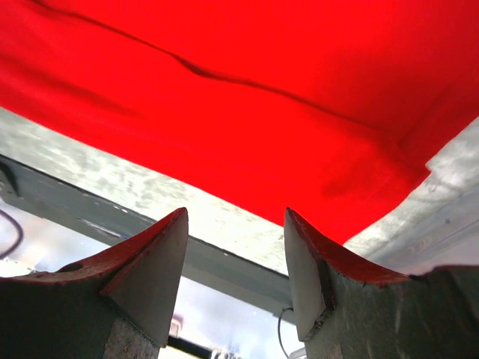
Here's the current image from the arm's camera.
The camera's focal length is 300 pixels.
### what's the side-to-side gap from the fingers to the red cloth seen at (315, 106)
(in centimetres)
4.7 centimeters right

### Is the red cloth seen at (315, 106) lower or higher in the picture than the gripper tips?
higher

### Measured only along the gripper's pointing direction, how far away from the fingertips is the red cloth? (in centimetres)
6.4 centimeters

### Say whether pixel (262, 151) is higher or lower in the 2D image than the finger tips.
higher

